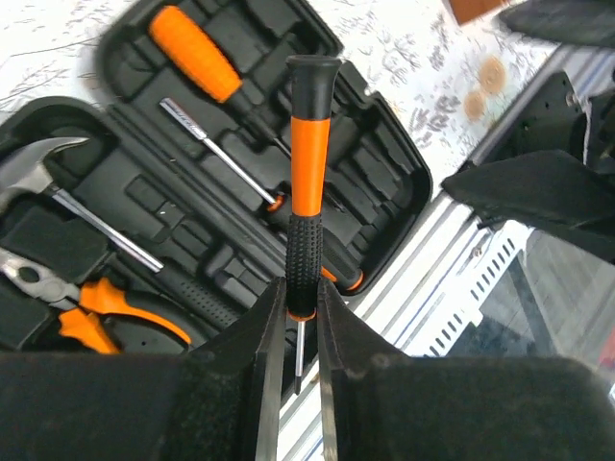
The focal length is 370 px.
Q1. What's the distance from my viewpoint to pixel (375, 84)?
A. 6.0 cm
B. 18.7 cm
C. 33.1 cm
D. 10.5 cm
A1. C

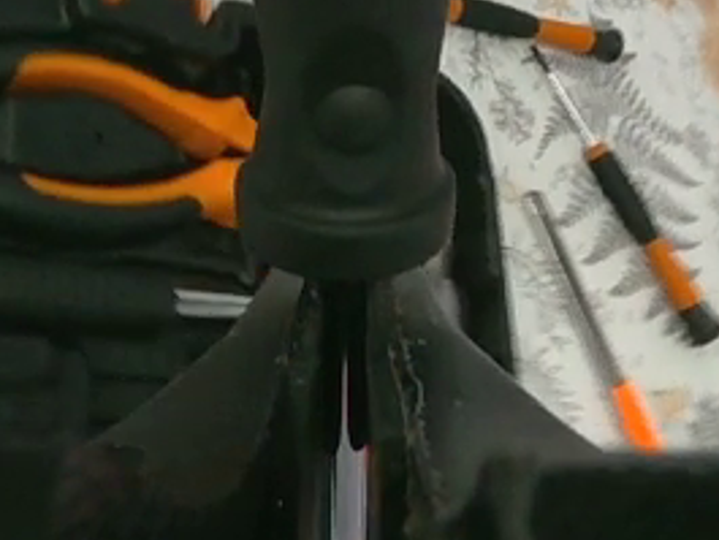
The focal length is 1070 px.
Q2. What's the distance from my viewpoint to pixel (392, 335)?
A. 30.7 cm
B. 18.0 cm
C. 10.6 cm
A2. C

